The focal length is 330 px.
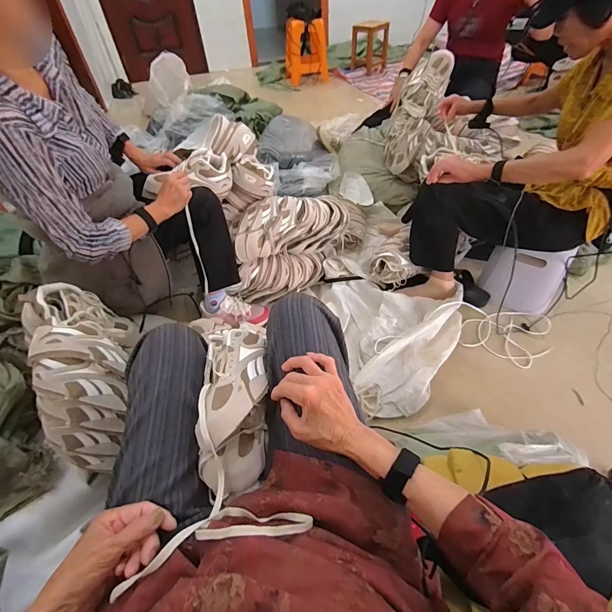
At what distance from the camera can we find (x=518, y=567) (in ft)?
0.973

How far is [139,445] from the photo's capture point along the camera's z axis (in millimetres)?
445

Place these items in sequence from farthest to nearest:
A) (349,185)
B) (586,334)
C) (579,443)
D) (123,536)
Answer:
(349,185) → (586,334) → (579,443) → (123,536)

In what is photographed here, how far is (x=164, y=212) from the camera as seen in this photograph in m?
0.833

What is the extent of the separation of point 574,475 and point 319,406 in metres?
0.395

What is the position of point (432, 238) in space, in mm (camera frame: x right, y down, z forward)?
(392, -209, 1021)

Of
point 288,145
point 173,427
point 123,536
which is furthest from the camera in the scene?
point 288,145

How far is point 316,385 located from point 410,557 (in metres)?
0.233

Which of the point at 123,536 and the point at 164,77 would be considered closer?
the point at 123,536

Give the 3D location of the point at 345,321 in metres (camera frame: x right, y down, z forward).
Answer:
(0.126, 0.049, 1.052)

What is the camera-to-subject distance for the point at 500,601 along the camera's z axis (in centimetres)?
29.4

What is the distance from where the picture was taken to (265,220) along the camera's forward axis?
3.338ft

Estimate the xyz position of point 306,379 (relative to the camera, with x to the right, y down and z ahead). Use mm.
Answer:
(1, 99, 445)

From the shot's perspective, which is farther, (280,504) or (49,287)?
(49,287)

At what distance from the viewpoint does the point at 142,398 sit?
0.485m

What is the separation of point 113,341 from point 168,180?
0.418 metres

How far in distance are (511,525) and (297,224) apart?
878 millimetres

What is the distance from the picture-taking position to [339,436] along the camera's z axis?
406 mm

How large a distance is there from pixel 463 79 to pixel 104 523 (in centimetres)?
204.5

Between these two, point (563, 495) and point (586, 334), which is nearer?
point (563, 495)

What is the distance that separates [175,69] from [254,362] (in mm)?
2331

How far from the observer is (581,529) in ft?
1.463

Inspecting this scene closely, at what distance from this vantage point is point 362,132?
5.318 ft
